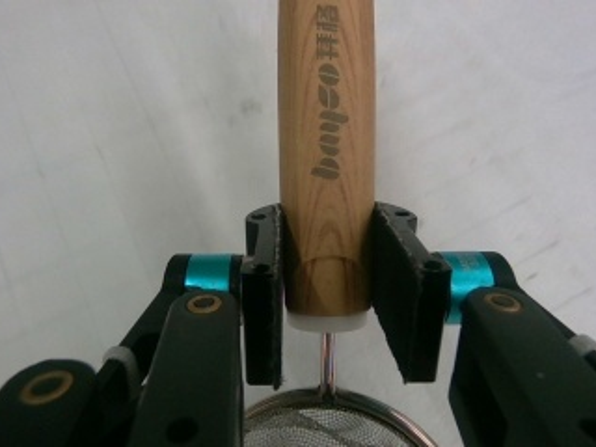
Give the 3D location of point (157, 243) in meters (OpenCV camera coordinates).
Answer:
(-0.054, 0.008, 0.154)

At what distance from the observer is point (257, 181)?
16.3 centimetres

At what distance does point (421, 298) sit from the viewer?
0.246 ft

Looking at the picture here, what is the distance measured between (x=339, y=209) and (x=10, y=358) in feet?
0.429

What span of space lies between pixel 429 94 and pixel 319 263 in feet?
0.382

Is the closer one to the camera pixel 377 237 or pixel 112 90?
pixel 377 237

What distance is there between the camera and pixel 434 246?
15.7cm

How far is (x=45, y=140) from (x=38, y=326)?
77mm

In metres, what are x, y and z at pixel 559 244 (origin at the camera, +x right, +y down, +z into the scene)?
(0.101, 0.008, 0.159)

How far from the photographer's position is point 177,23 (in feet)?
0.609

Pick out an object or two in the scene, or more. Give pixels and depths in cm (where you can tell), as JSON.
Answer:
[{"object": "wooden handle", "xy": [328, 140], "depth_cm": 9.6}, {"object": "wire mesh bowl", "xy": [328, 429]}]

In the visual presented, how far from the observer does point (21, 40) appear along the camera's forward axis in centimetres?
18.1

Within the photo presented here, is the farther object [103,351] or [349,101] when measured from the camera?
[103,351]

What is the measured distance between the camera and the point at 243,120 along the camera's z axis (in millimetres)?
171

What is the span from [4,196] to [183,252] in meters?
0.077

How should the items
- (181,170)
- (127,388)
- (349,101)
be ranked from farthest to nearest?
(181,170)
(349,101)
(127,388)

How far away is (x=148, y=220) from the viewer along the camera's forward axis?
0.514ft

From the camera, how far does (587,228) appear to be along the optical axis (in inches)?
6.35
